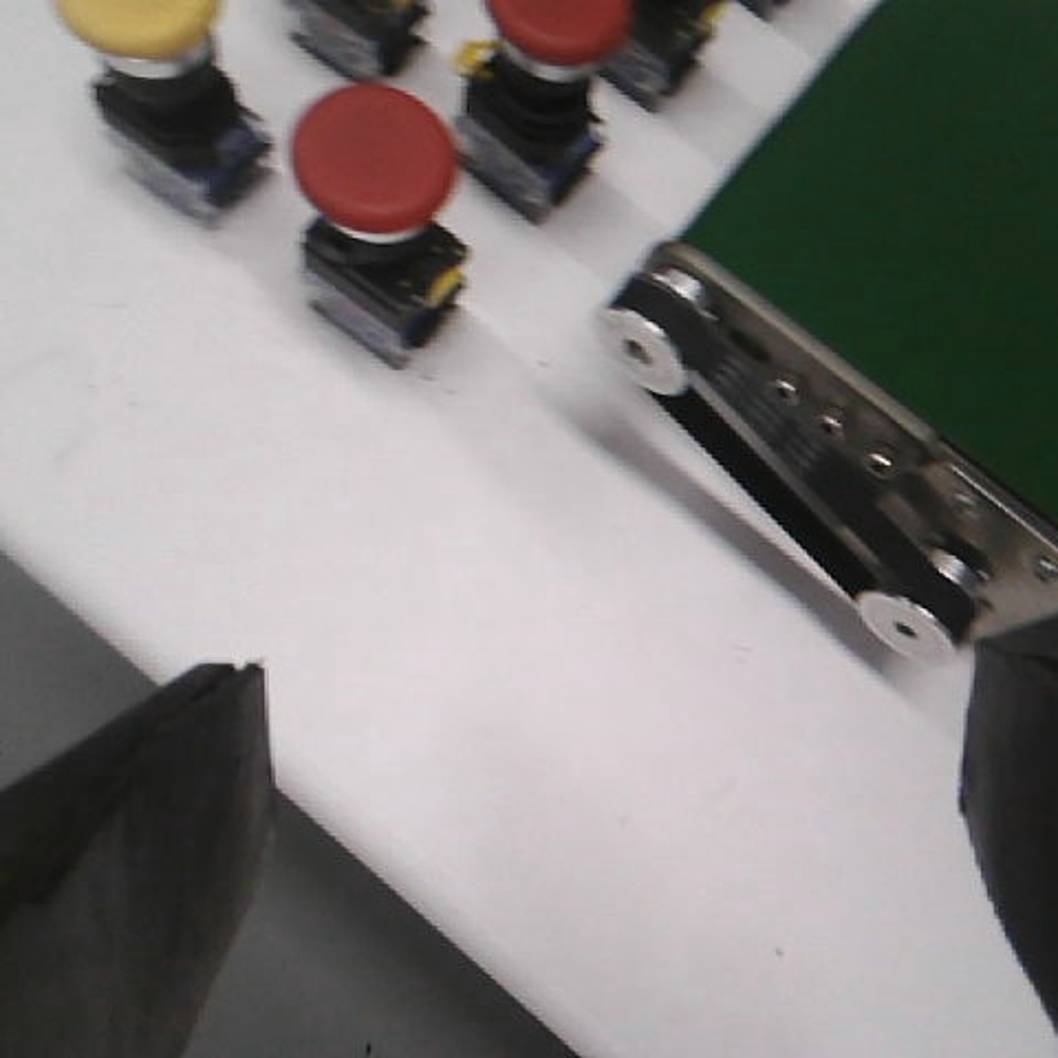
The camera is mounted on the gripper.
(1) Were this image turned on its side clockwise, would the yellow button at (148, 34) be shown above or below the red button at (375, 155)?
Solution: Above.
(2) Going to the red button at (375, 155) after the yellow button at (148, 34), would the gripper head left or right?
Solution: Right.
